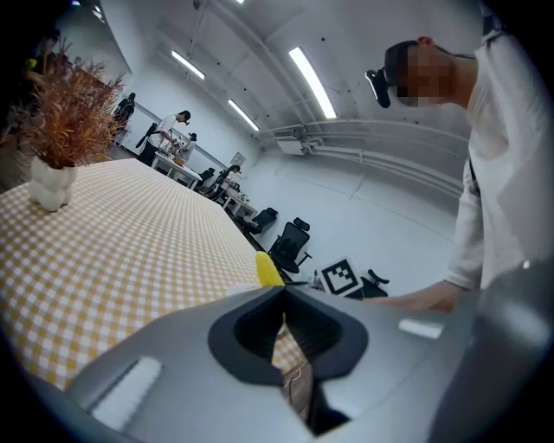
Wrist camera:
distance camera the spot at (297, 121)
Answer in centimetres. Roughly is fine. Digits only. Answer: 302
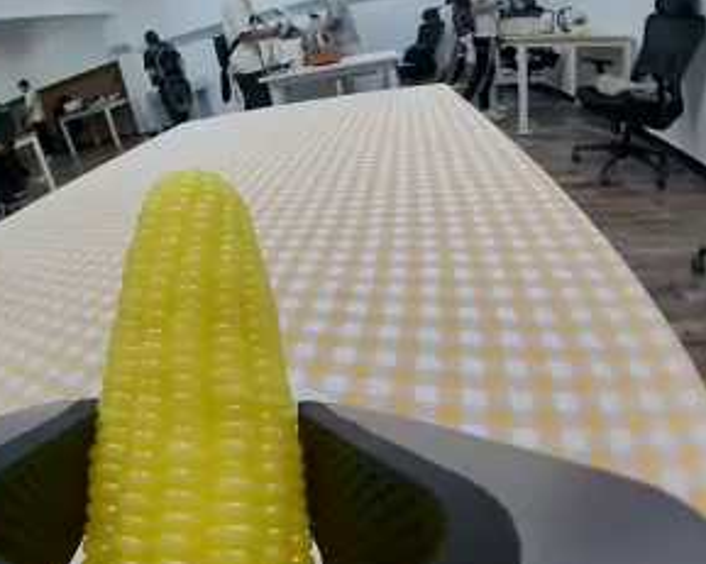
distance camera the spot at (184, 13)
Answer in centimetres. Roughly is fine. Digits only. Answer: 375
